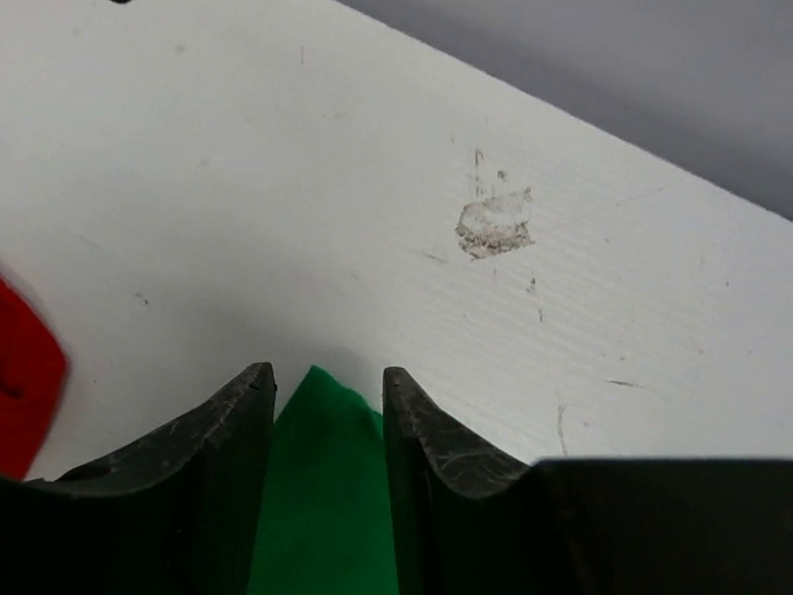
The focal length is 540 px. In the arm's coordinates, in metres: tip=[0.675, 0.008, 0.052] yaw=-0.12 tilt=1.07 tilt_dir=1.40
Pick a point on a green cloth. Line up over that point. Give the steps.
Green cloth: pixel (323, 583)
Going straight down, the gripper lands at: (322, 384)
Offset right in the image ≈ 0.001 m
Offset up in the image ≈ -0.061 m
Image right, in the arm's axes = (cos(yaw), sin(yaw)) = (cos(-0.12), sin(-0.12)) = (0.993, -0.120)
Image up, in the arm's axes = (-sin(yaw), cos(yaw)) = (0.120, 0.993)
Move = offset right · image right + offset up · image up = 0.001 · (0.993, -0.120) + (-0.061) · (0.120, 0.993) = (-0.006, -0.061) m
Target = tip + move = (0.675, 0.008) + (-0.006, -0.061) = (0.669, -0.053) m
Distance to move = √((-0.006)² + (-0.061)²) = 0.061 m
Lined up before the move (within 0.02 m)? 0.061 ≥ 0.02, so no
